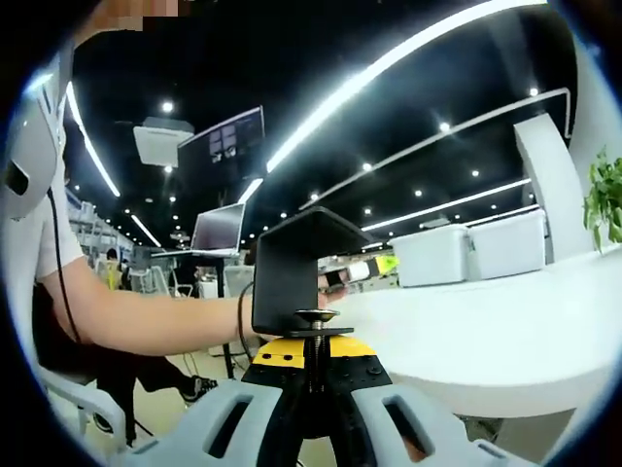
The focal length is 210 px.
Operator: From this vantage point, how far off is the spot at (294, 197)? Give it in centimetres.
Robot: About 469.7 centimetres
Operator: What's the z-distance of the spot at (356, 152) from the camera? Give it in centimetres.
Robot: About 333.4 centimetres
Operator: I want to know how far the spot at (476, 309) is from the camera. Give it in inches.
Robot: About 9.8 inches
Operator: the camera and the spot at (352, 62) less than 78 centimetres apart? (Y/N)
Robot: N
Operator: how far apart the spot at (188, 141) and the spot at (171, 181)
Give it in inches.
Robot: About 126.3 inches
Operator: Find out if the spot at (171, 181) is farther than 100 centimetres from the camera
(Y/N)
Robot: Y
